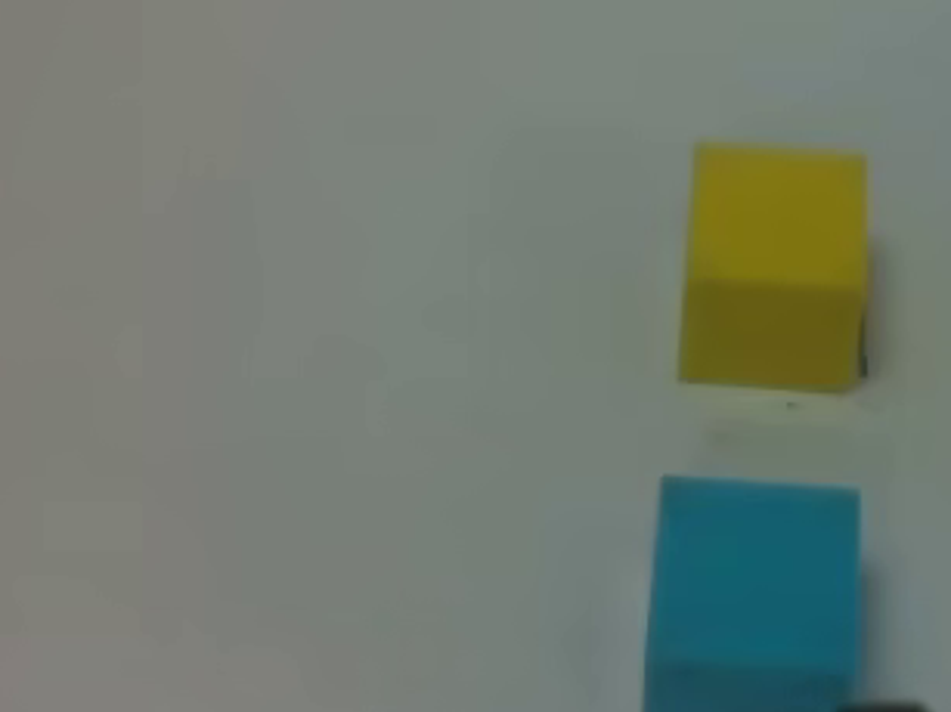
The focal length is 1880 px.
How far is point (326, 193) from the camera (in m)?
0.46
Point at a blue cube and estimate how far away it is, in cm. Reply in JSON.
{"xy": [754, 608], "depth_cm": 35.5}
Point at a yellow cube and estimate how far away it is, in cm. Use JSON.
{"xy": [775, 298], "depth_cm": 40.6}
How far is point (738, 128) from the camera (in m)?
0.48
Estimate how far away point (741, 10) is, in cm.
51.1
